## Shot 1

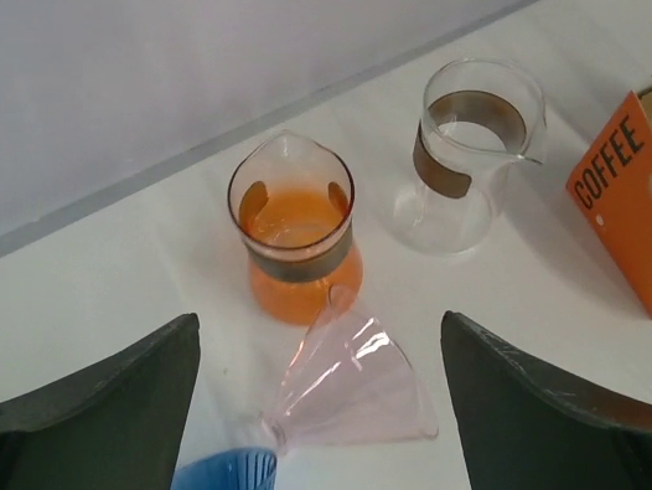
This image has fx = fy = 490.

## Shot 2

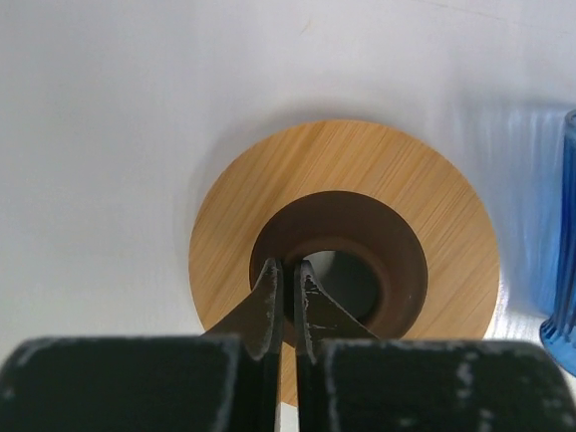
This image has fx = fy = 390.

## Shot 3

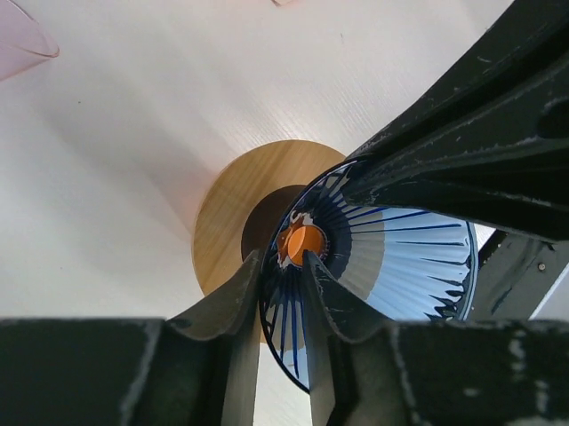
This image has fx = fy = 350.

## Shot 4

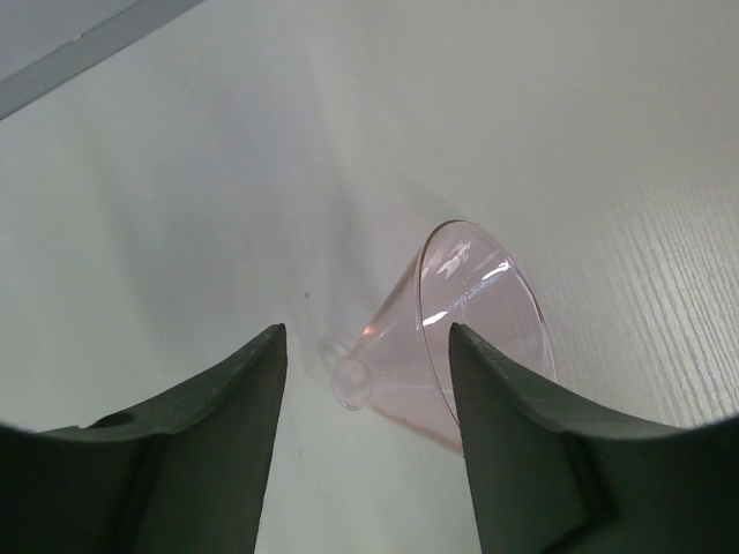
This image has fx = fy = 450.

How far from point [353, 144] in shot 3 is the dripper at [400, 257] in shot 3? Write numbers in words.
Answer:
twenty-three centimetres
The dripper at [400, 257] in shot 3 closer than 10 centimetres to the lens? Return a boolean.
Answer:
false
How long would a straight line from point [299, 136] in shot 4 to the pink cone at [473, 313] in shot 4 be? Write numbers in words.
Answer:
fourteen centimetres
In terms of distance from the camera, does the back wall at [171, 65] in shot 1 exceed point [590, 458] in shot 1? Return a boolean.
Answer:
true
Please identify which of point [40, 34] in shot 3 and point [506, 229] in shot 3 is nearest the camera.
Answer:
point [506, 229] in shot 3
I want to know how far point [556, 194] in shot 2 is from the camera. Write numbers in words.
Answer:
fifteen centimetres
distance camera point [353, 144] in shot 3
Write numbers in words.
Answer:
thirty-seven centimetres
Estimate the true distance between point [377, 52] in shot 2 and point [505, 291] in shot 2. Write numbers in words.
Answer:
eleven centimetres
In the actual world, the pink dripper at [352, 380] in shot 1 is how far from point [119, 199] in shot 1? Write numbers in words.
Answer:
twenty-six centimetres
